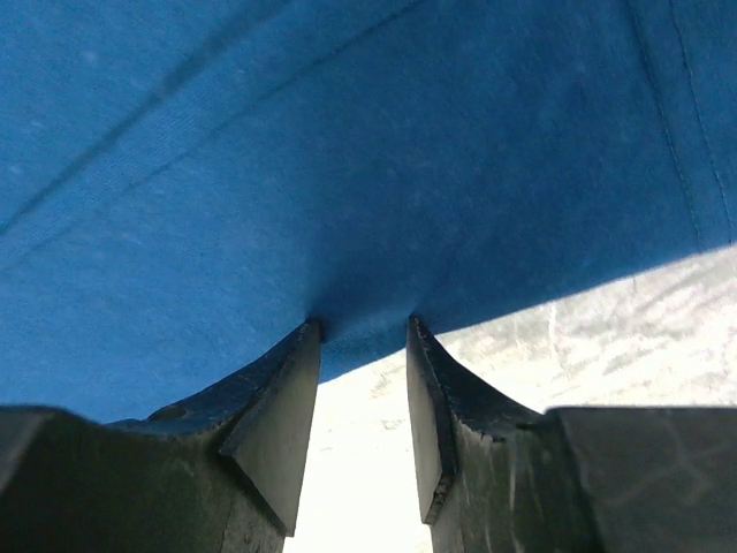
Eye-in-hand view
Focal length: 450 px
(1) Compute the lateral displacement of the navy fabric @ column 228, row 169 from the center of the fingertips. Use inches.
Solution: Left: 1.3 inches.
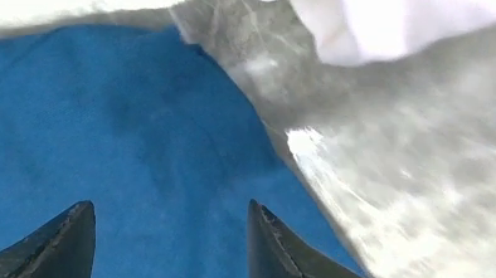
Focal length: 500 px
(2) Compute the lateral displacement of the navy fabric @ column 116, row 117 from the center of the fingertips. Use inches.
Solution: Left: 0.8 inches.
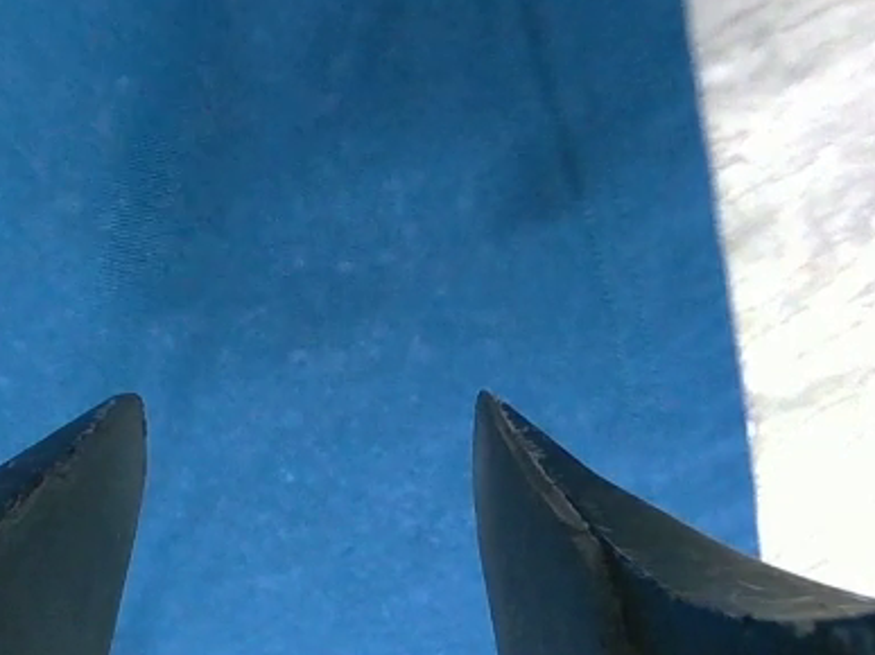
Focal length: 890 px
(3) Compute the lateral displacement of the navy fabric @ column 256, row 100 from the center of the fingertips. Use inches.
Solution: Left: 0.3 inches.
